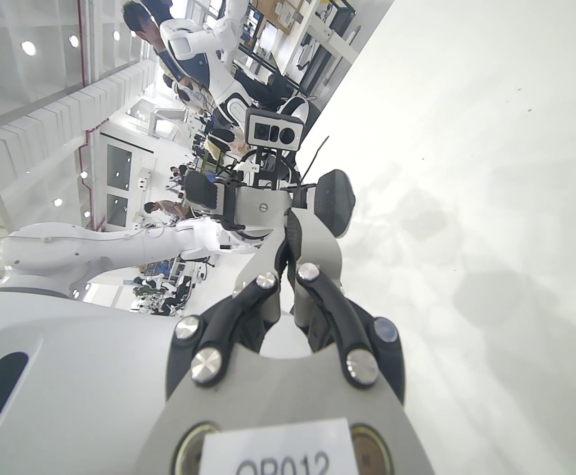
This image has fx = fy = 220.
How far off is point <430, 331> from whoever took this picture?
=> 7.9 inches.
How far off is point <490, 159> from whoever took this picture?
=> 7.8 inches.
How far off is point <519, 450> from whoever took this picture?
=> 5.4 inches.
How far off is point <416, 230> from whoever took this picture?
=> 9.4 inches.
How far off is point <117, 196> from whoever took this picture?
=> 194.5 inches.
How far off is point <227, 73> from whoever took this picture?
=> 56.3 inches.
